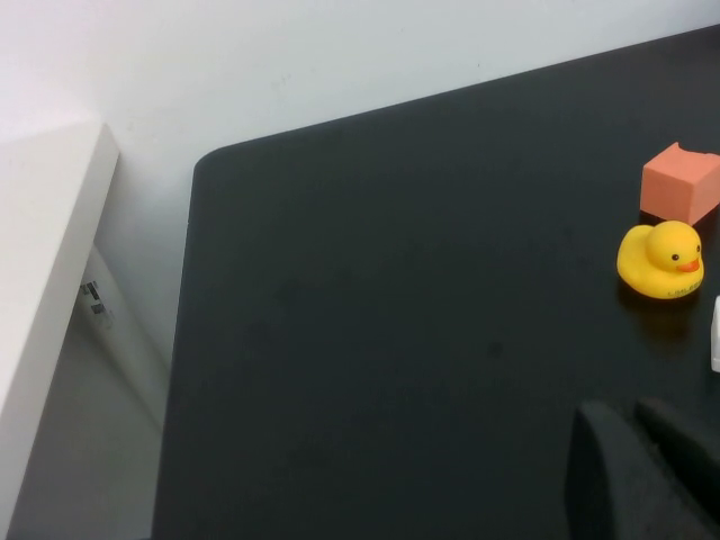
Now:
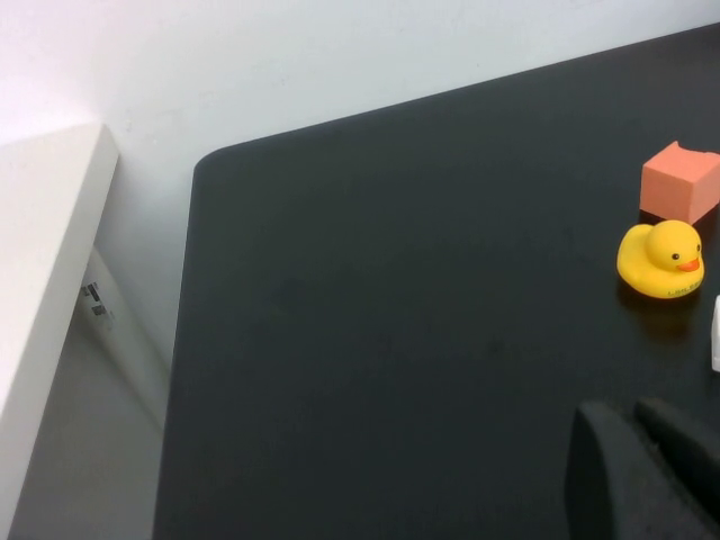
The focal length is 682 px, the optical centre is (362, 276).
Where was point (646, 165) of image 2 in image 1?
[646, 167]
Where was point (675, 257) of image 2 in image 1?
[675, 257]
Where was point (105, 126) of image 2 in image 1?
[105, 125]
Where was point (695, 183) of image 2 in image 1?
[696, 185]
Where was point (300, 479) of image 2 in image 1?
[299, 478]
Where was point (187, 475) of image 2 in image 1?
[186, 473]
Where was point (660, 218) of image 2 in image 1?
[661, 219]
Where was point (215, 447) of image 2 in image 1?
[214, 445]
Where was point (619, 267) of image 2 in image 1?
[619, 267]
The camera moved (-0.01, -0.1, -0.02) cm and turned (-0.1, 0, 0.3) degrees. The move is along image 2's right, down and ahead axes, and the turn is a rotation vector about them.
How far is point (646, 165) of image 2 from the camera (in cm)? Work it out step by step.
Match in image 1: (646, 167)
Lens distortion: small
With the camera's turn undone = (646, 167) rotated by (0.1, 0, -0.3) degrees = (646, 164)
Shift in y = 164 - 165 = -1 px, too small to triangulate
Depth ≈ 48.2 cm
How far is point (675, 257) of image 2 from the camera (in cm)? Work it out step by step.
Match in image 1: (675, 257)
Lens distortion: small
With the camera's turn undone = (675, 257) rotated by (0.1, 0, -0.3) degrees = (675, 254)
Shift in y = 254 - 257 = -3 px, too small to triangulate
Depth ≈ 42.5 cm
